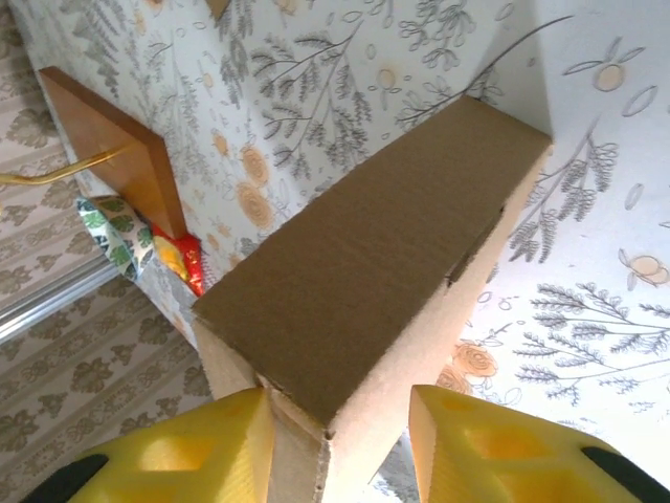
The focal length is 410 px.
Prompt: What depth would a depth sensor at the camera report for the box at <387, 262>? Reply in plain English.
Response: In camera coordinates, the box at <387, 262> has a depth of 4.0 inches.

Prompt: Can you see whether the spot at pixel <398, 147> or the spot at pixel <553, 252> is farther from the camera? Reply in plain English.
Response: Measured from the camera, the farther of the spot at pixel <398, 147> and the spot at pixel <553, 252> is the spot at pixel <553, 252>.

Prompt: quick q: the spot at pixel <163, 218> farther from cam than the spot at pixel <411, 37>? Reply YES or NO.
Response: YES.

